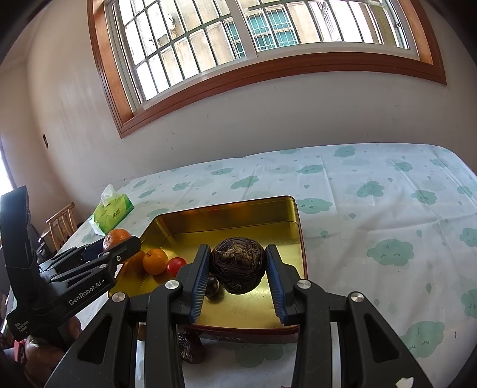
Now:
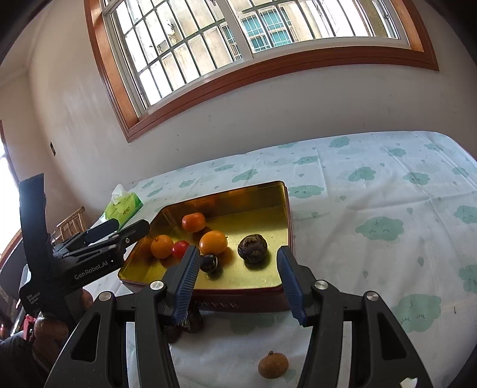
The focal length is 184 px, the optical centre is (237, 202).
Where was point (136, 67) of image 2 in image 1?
[134, 60]
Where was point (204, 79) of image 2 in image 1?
[203, 76]
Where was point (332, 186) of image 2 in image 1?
[340, 201]
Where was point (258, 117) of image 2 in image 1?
[258, 119]
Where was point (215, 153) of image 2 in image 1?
[212, 154]
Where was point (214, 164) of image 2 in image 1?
[211, 166]
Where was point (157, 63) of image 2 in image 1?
[156, 56]
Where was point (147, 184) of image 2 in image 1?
[139, 183]
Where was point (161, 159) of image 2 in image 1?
[154, 157]
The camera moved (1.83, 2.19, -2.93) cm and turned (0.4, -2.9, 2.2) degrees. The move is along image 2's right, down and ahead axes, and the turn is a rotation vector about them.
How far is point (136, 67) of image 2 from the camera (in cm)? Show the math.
Same point in image 1: (134, 60)
Lens distortion: too large to triangulate
Depth ≈ 78.6 cm
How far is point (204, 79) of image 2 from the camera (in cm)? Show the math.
Same point in image 1: (203, 76)
Lens distortion: too large to triangulate
Depth ≈ 65.8 cm
